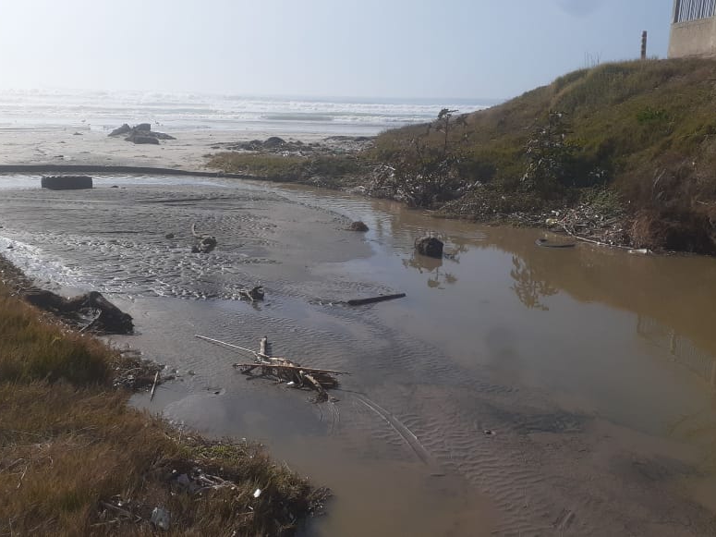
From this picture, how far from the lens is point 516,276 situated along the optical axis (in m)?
12.8

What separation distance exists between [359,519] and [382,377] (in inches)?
110

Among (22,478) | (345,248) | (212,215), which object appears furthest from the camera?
(212,215)

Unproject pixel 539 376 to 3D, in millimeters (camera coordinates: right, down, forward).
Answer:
(2162, 1293, 8103)

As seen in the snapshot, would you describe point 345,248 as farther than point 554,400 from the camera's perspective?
Yes

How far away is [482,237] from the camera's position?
16.4 metres

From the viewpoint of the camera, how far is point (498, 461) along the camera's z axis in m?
6.12

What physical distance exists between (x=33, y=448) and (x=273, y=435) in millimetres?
2163

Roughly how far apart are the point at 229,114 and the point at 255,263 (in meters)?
67.4

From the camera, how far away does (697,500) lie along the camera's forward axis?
5.67 metres

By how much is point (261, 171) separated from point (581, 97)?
12707 mm

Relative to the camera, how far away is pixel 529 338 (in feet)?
31.0

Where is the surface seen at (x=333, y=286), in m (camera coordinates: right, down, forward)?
(-0.42, 0.31, 11.30)

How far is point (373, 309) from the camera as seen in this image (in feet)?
33.8

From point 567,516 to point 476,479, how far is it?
793 mm

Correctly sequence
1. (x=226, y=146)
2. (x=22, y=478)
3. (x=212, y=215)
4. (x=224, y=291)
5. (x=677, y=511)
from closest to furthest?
(x=22, y=478), (x=677, y=511), (x=224, y=291), (x=212, y=215), (x=226, y=146)

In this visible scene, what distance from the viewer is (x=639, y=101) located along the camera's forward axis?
72.9 feet

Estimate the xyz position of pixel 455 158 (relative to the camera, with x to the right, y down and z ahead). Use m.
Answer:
(3.07, -3.46, 21.19)

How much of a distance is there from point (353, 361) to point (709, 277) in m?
8.10

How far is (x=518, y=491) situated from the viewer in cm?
569

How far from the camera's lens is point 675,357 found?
9.02 m

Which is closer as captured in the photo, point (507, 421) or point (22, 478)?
point (22, 478)
